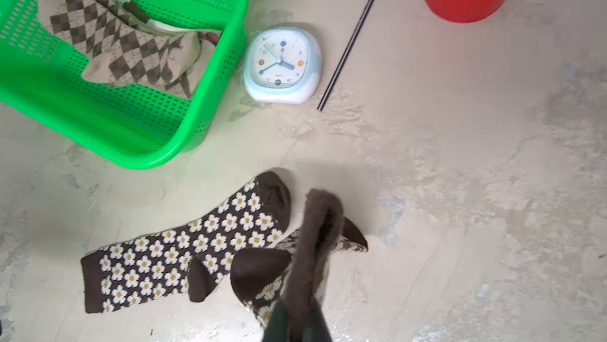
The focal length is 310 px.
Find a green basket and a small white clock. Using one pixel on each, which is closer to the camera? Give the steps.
Green basket: pixel (135, 125), depth: about 46.9 cm
Small white clock: pixel (284, 61), depth: about 41.8 cm
Compare the depths: 41.8 < 46.9
Answer: small white clock
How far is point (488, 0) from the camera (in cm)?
37.4
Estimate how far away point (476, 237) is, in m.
0.35
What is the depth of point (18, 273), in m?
0.47
